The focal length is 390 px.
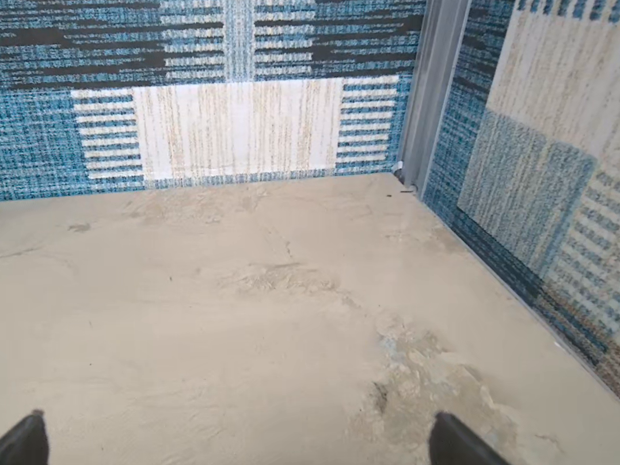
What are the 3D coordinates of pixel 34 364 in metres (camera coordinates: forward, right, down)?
(0.241, -0.192, 0.086)

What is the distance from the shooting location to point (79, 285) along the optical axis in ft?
1.01

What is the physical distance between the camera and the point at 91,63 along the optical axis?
0.40m

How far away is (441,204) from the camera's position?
1.654ft

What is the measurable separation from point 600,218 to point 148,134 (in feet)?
1.43

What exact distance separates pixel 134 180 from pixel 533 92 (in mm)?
430

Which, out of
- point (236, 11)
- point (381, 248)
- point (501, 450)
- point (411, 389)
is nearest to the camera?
point (501, 450)

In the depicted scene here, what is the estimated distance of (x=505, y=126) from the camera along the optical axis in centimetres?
40.4

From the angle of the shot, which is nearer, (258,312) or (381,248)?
(258,312)

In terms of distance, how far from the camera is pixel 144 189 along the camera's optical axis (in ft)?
1.58

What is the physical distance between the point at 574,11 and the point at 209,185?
35.6cm

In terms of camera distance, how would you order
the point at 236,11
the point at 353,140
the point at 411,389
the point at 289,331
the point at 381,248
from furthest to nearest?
the point at 353,140 → the point at 236,11 → the point at 381,248 → the point at 289,331 → the point at 411,389

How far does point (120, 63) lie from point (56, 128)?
10.9cm

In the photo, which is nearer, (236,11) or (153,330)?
(153,330)

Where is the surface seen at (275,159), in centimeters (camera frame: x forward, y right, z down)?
(50.9, -4.9, -9.0)

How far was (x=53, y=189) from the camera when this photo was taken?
0.45 metres

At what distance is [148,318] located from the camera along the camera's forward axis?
0.949 feet

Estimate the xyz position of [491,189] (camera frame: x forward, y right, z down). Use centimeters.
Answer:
(42.5, 17.3, -4.1)

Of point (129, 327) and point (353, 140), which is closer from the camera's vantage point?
point (129, 327)

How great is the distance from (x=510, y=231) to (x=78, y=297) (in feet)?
1.30

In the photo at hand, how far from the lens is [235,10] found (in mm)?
418

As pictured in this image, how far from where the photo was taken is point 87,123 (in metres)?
0.42

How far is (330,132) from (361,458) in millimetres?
373
